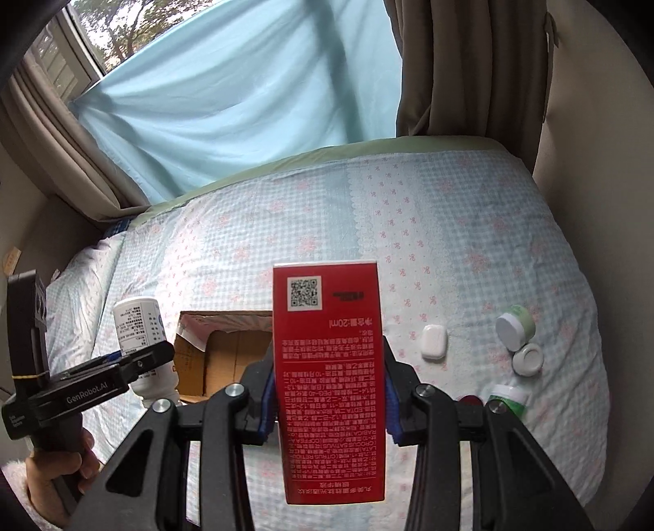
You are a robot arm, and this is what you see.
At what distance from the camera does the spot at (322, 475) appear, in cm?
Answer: 7.4
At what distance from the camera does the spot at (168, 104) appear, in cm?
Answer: 62.2
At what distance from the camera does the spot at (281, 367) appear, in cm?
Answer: 8.5
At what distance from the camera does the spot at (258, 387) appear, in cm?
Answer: 7.9
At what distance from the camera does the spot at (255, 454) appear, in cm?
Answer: 35.2
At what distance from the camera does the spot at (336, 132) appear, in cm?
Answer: 82.2
